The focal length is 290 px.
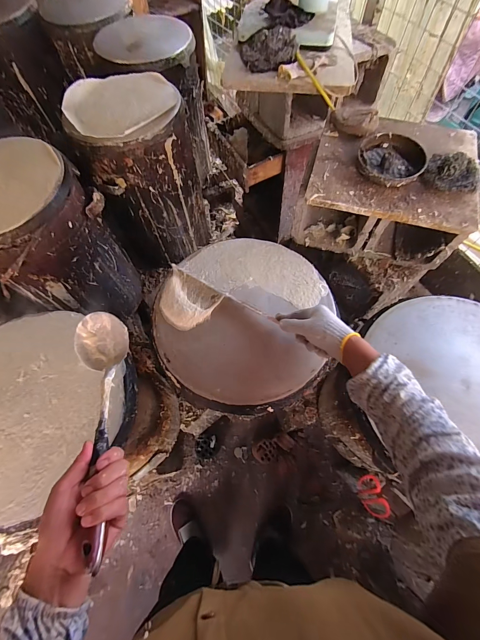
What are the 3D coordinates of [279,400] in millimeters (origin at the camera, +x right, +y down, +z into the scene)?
(74, 151, 536)

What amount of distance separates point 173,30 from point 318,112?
2.232ft

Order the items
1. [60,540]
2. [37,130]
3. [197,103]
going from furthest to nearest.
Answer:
[37,130], [197,103], [60,540]

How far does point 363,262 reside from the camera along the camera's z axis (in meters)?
0.774

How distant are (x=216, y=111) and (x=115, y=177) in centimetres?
176.9

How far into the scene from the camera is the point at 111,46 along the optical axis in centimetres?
108.3

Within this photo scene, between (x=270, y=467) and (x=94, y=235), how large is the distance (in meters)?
1.129

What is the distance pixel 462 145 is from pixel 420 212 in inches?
9.45

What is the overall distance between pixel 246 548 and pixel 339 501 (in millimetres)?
415

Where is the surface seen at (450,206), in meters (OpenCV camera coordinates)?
(0.430, -0.230, 0.586)

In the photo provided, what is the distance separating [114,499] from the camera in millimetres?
314

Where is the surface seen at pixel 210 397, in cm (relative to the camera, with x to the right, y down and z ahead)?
(-5.4, 14.4, 53.3)

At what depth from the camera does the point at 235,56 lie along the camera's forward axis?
32.30 inches

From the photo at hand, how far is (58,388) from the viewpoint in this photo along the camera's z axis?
53.1 centimetres

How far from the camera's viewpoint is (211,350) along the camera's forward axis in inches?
22.16

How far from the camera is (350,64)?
75.5 cm

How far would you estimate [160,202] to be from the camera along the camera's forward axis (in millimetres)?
1048

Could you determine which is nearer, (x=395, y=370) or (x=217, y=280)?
(x=395, y=370)

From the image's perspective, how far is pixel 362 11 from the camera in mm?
924

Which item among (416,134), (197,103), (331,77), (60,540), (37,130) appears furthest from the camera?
(37,130)

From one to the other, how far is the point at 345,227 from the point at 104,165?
76.4cm

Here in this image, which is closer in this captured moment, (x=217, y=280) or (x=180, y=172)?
(x=217, y=280)

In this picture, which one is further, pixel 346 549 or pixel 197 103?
pixel 197 103
